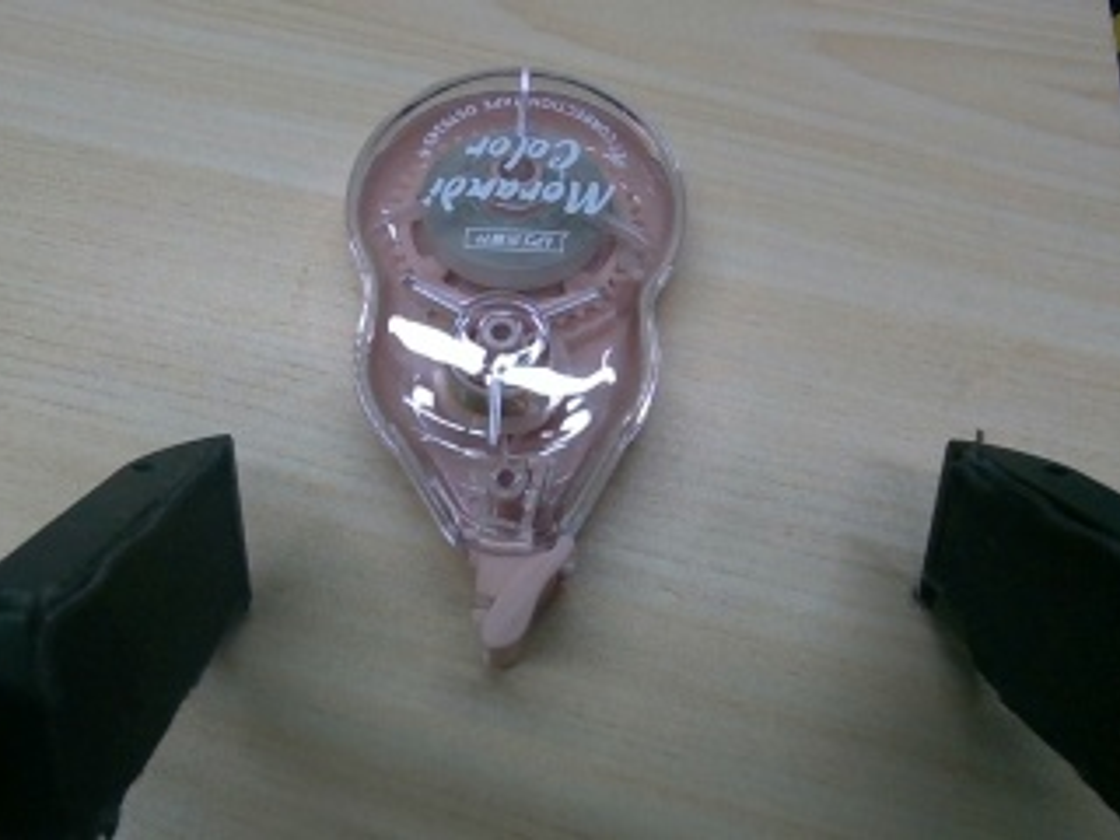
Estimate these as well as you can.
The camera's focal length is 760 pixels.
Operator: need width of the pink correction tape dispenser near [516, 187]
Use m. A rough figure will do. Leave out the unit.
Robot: 0.04
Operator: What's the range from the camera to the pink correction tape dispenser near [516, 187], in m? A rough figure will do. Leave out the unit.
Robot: 0.11
